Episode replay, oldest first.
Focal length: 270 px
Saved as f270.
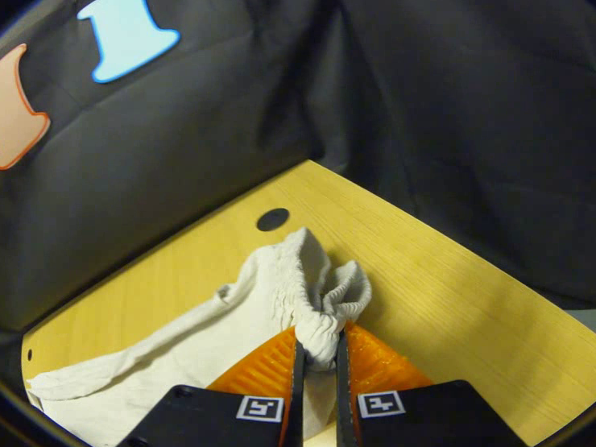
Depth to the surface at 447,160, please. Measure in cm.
50.7 centimeters
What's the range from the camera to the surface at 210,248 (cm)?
36.0 centimeters
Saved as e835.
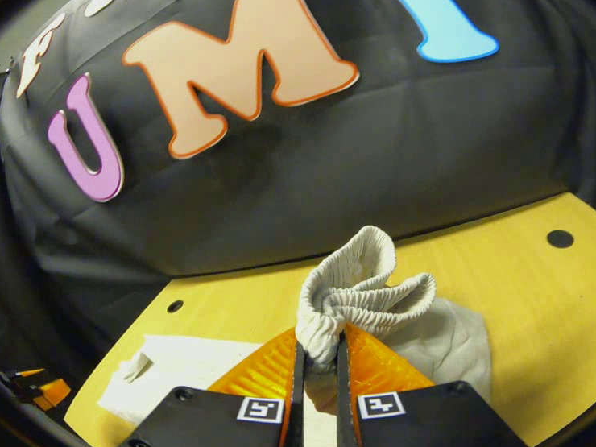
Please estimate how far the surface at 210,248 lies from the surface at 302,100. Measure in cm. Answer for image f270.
37.2 centimeters
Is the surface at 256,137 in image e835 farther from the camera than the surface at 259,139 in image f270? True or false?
false
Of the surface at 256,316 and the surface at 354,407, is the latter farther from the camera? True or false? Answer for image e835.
false
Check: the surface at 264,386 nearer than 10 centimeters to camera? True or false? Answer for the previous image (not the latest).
true
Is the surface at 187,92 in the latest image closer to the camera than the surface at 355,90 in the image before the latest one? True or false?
true
